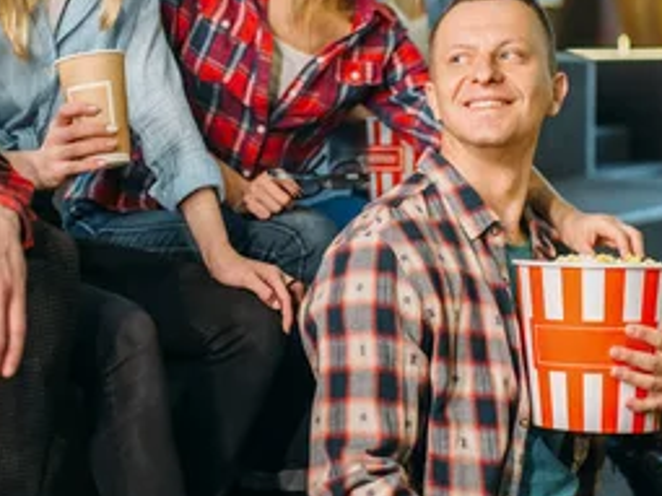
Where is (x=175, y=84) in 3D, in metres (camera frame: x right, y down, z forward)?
(-0.24, -0.25, 2.25)

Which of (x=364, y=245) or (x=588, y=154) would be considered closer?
(x=364, y=245)

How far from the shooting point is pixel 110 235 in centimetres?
225

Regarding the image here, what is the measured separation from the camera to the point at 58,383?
158 cm

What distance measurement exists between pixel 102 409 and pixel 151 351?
0.08 metres

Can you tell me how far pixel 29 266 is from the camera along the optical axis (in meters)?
1.57

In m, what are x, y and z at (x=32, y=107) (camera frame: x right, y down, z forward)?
(-0.43, -0.20, 2.11)

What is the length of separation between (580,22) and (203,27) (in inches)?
205

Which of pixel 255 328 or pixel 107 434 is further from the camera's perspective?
pixel 255 328

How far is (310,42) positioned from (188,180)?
423 mm

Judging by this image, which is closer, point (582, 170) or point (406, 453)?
point (406, 453)

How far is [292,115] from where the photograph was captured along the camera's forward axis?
2416 mm

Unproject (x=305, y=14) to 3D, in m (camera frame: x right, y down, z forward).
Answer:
(-0.04, -0.39, 2.43)

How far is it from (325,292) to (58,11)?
89cm

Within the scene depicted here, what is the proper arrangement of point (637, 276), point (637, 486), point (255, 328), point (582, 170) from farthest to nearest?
point (582, 170) → point (637, 486) → point (255, 328) → point (637, 276)

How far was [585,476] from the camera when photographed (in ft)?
5.64

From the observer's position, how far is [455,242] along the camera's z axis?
1569 millimetres

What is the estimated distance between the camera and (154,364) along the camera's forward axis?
5.47 ft

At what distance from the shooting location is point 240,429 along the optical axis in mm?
1911

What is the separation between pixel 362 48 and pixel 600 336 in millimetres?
1118

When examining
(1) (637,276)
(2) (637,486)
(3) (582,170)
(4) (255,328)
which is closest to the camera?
(1) (637,276)

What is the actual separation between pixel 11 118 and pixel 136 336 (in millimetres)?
572

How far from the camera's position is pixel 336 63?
2.42 metres
